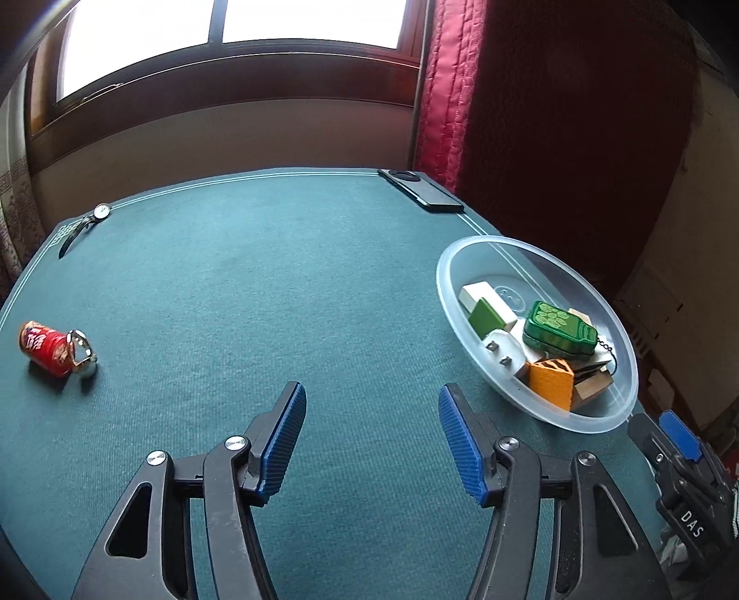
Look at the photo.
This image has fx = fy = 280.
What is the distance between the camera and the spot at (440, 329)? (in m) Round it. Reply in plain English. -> The z-distance from the camera to the spot at (440, 329) is 0.22 meters.
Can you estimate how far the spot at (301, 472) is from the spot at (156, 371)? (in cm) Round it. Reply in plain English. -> Between the spot at (156, 371) and the spot at (301, 472), the distance is 12 centimeters.
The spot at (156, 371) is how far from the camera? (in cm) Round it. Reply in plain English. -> In camera coordinates, the spot at (156, 371) has a depth of 15 centimeters.
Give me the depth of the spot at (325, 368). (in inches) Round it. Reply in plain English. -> The distance between the lens and the spot at (325, 368) is 7 inches.
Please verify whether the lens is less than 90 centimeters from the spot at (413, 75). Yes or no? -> Yes.
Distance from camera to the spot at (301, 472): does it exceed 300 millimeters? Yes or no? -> No.
